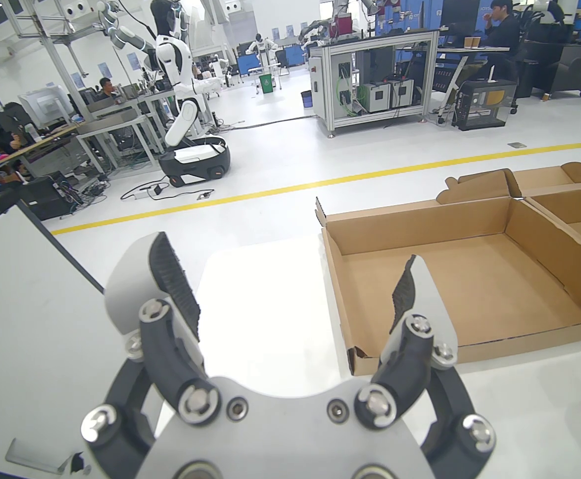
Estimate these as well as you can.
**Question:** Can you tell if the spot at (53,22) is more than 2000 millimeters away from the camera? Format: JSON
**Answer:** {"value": true}

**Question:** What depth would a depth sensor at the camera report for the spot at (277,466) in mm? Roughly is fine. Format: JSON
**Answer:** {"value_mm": 48}

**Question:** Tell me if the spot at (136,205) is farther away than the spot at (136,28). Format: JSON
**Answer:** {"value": false}

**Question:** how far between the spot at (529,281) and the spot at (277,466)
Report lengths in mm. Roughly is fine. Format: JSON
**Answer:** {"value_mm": 435}

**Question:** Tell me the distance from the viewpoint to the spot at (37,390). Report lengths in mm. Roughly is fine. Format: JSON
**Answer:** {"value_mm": 324}

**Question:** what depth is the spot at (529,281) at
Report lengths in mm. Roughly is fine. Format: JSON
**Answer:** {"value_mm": 317}

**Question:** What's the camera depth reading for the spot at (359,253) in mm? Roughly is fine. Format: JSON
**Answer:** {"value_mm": 425}

